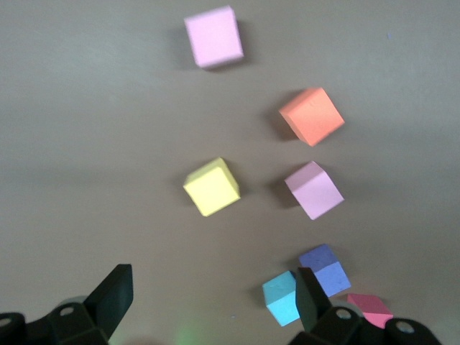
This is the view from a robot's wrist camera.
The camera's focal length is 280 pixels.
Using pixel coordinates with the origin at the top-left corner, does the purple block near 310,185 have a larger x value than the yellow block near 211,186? Yes
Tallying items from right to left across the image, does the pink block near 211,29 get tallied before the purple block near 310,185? No
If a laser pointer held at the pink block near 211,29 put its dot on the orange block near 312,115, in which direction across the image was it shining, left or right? Right
